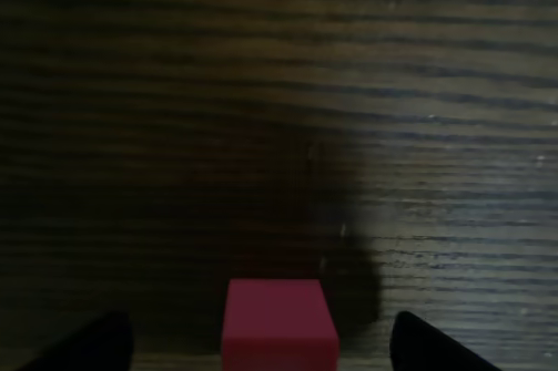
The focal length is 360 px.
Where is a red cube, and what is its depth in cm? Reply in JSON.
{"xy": [281, 339], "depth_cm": 7.9}
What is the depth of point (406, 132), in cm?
9.4
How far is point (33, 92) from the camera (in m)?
0.09
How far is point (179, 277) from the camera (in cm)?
10.4
